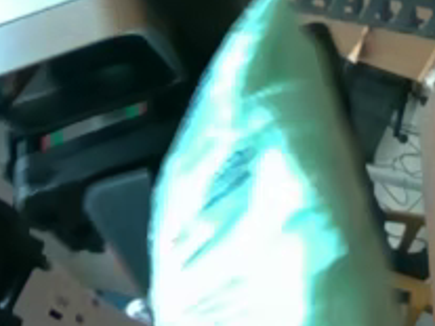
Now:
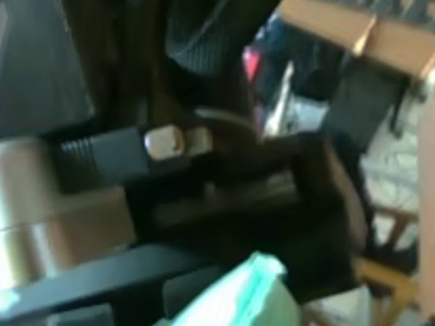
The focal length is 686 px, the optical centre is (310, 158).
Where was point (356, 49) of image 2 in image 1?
[352, 57]
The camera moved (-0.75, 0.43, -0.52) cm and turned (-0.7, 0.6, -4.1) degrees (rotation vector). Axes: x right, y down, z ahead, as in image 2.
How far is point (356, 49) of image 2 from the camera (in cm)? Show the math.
Match in image 1: (352, 57)
Lens distortion: small
Corrected for the turn = (352, 57) rotated by (0.7, -0.6, 4.1) degrees = (352, 52)
Shift in x = 352 - 356 = -4 px, too small to triangulate
Depth ≈ 92.3 cm
